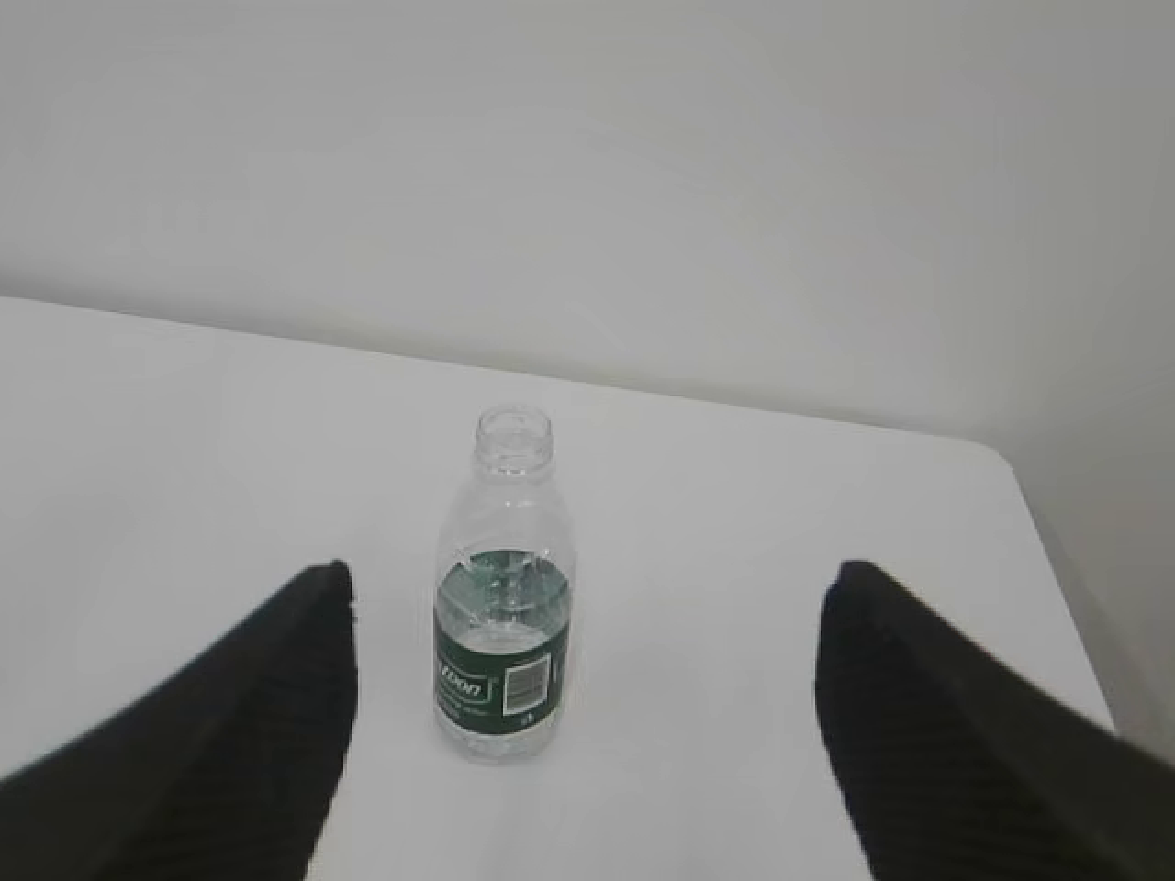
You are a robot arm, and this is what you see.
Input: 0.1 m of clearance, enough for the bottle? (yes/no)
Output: yes
